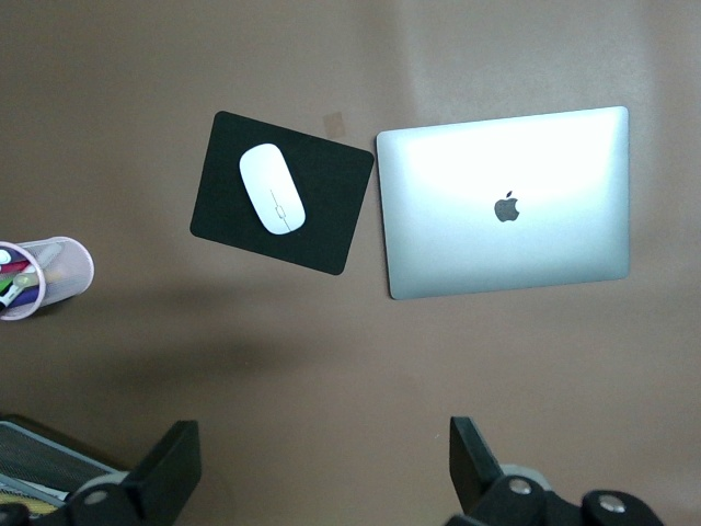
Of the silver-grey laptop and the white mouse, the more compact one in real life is the white mouse.
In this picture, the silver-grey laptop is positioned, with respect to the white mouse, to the right.
